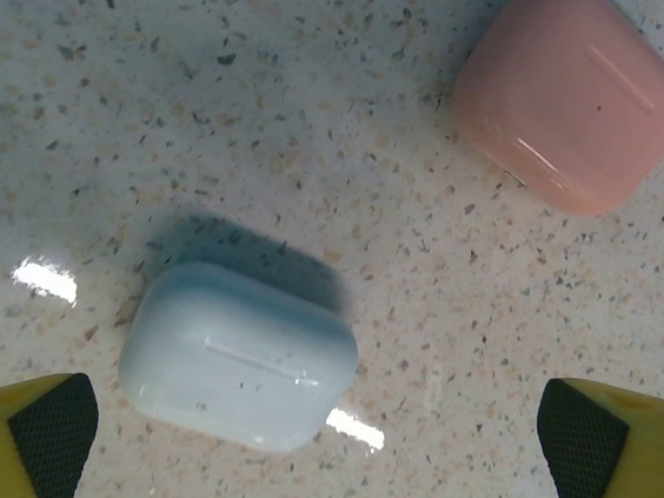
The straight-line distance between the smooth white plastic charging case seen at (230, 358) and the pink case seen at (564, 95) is 10 centimetres.
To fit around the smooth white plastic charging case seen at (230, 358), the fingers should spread 6 centimetres.
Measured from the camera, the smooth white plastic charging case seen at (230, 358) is 12 centimetres away.
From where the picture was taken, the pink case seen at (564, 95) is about 11 centimetres away.
